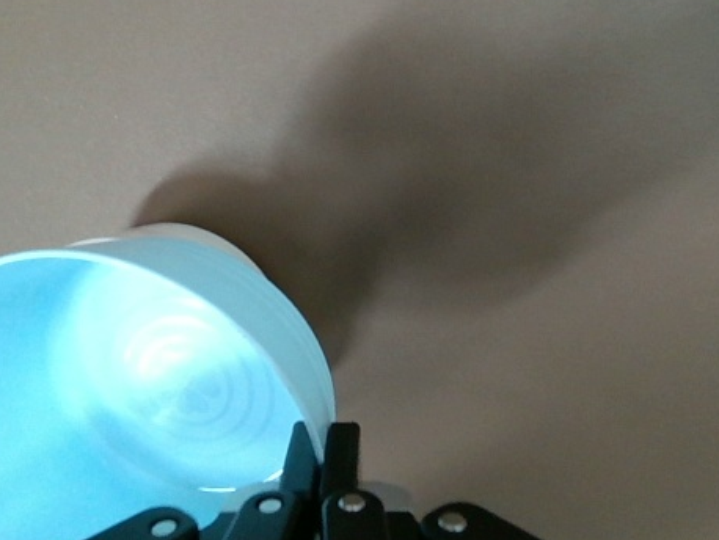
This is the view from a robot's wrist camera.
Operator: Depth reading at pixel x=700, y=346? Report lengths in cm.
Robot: 23.6
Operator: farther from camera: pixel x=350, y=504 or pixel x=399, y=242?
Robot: pixel x=399, y=242
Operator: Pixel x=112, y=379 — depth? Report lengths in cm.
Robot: 22.0
